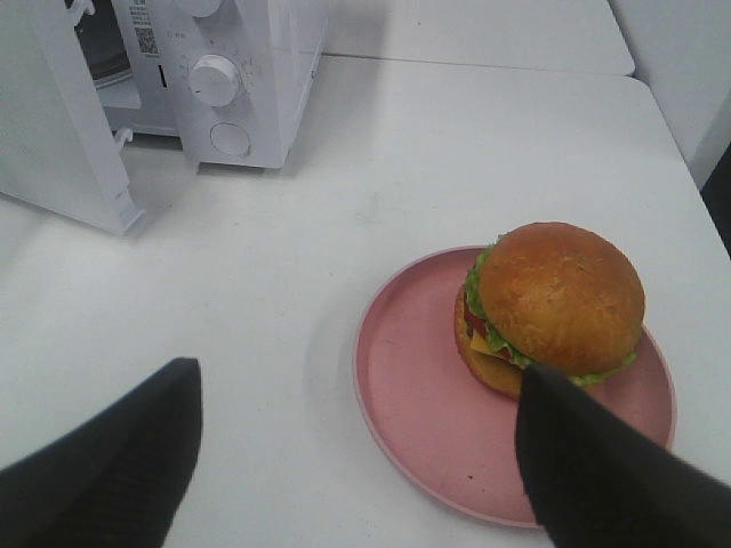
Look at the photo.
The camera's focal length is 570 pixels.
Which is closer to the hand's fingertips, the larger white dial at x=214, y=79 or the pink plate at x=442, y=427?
The pink plate.
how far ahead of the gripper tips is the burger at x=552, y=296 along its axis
~0.196 metres.
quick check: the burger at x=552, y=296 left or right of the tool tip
Right.
